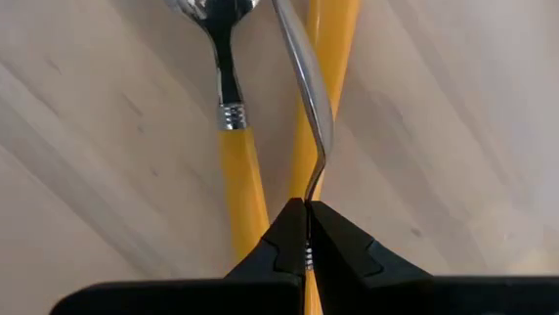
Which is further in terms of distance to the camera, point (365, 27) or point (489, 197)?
point (489, 197)

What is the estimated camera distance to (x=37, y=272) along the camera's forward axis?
0.139 metres

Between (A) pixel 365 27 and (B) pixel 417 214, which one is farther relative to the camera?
(B) pixel 417 214

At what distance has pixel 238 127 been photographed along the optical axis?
12.5 cm

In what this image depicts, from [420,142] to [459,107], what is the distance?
0.076 ft

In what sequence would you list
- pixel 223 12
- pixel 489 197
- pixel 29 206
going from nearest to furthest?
pixel 223 12 < pixel 29 206 < pixel 489 197

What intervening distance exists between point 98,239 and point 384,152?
13.2cm

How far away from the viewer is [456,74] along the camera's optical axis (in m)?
0.136

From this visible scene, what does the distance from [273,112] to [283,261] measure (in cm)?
8.0

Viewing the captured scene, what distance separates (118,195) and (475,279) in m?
0.134

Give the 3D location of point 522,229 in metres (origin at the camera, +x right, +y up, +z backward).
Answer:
(0.125, -0.037, -0.160)

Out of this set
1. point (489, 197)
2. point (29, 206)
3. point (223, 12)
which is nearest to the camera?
point (223, 12)

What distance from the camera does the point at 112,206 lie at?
5.33 inches

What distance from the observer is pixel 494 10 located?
0.132m

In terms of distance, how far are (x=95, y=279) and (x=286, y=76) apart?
0.124m

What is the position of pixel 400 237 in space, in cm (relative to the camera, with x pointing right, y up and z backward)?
(5.9, -3.9, -15.3)

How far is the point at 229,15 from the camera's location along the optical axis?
0.366 feet

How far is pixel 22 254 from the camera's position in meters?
0.136

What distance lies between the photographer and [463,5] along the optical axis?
0.129 metres

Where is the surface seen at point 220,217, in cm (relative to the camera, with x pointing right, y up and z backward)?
(-2.6, -2.7, -14.1)

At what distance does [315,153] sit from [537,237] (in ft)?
0.429

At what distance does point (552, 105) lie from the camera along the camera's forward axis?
0.144m
